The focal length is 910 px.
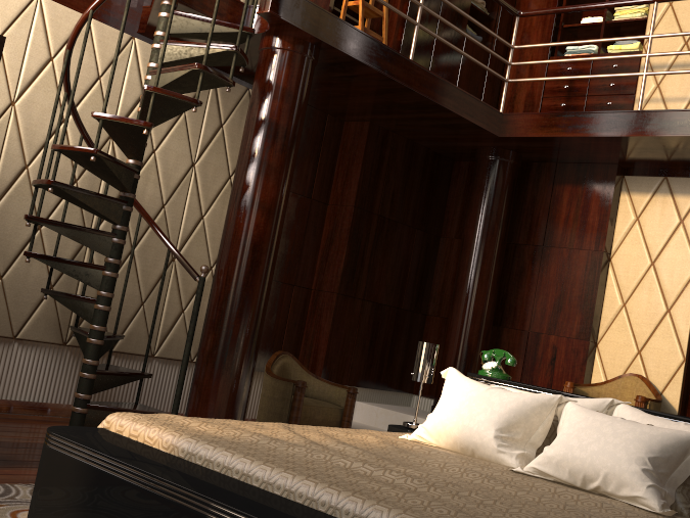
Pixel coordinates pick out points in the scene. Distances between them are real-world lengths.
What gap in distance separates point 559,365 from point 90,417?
10.6 feet

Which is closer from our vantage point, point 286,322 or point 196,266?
point 196,266

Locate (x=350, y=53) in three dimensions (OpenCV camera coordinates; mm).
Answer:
(28, -1115, 4882)

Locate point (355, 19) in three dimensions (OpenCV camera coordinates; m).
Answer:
(0.07, -1.62, 6.09)

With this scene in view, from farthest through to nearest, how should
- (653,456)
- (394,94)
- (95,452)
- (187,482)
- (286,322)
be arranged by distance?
(286,322) > (394,94) > (653,456) > (95,452) > (187,482)

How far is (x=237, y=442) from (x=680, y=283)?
4123 millimetres

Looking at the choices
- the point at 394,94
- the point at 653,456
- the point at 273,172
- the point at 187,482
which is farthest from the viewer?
the point at 394,94

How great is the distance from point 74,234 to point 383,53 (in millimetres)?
1988

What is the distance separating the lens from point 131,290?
5.22 meters

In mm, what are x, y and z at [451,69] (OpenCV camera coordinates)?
(778, -1385, 6605)

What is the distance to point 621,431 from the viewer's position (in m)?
2.92

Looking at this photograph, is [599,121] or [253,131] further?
[599,121]

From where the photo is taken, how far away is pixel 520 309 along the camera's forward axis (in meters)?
6.45

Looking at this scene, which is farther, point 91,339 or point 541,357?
point 541,357

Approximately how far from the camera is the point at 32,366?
4822 mm

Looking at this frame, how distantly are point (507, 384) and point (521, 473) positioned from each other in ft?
3.22

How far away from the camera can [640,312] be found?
235 inches

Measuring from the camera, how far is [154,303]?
536 cm

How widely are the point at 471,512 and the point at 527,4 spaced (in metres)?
5.66

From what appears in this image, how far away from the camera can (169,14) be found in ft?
14.9

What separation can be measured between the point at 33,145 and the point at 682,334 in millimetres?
4053

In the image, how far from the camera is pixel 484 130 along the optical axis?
5.94 metres

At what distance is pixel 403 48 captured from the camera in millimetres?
6173
